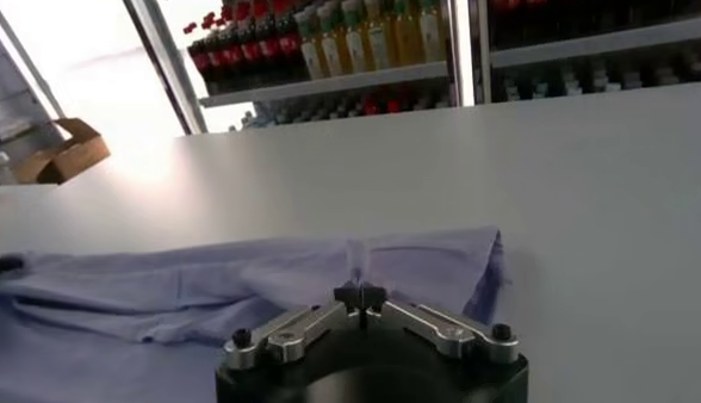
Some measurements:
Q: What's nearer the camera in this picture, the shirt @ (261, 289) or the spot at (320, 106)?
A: shirt @ (261, 289)
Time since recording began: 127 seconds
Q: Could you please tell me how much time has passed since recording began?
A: 127 seconds have passed since recording began.
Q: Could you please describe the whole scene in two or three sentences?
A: A gripper at the bottom of the view is positioned at a piece of bluish-purple cloth lying on a plain, light grey surface. Behind it are shelves of bottles, some dark with red caps and others yellowish. A bright light shines at the upper left, near an open cardboard box.
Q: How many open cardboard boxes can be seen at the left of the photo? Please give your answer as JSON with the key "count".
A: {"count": 1}
